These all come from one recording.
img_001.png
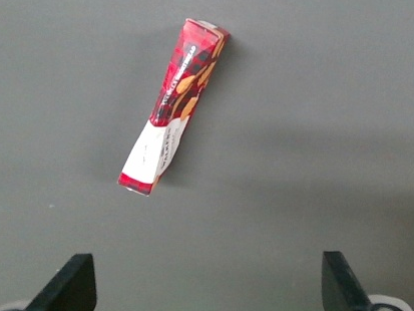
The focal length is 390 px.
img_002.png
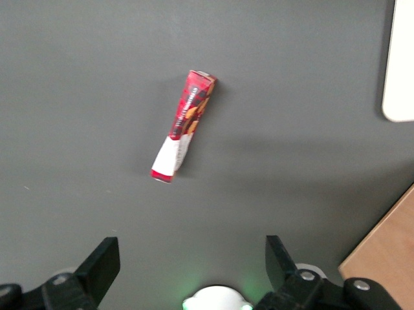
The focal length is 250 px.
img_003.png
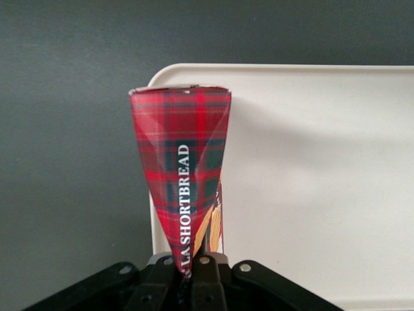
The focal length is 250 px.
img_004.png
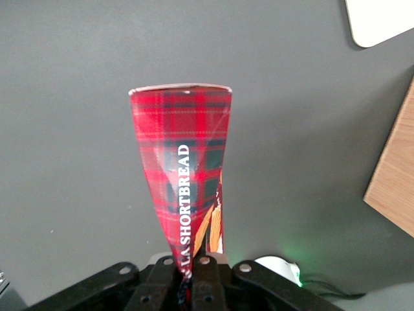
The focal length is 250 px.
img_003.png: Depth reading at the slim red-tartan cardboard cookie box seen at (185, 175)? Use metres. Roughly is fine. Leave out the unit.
0.10

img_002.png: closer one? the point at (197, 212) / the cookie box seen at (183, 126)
cookie box seen at (183, 126)

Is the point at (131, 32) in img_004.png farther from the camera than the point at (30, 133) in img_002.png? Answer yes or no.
no

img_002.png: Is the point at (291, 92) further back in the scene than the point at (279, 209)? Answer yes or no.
no

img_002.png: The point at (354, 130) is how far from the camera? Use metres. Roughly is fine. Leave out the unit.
0.52

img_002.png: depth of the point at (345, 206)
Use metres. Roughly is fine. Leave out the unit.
0.58

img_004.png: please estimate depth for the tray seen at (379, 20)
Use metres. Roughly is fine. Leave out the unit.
0.51

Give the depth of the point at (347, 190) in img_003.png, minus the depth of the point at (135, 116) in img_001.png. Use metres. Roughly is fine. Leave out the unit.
-0.29

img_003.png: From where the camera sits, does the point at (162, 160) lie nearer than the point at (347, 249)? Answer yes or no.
yes

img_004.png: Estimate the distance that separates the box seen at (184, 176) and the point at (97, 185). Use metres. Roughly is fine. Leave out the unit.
0.56

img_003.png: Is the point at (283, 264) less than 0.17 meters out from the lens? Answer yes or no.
no

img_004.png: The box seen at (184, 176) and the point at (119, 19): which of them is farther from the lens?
point at (119, 19)

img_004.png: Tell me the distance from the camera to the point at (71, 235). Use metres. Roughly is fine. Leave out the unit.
0.64

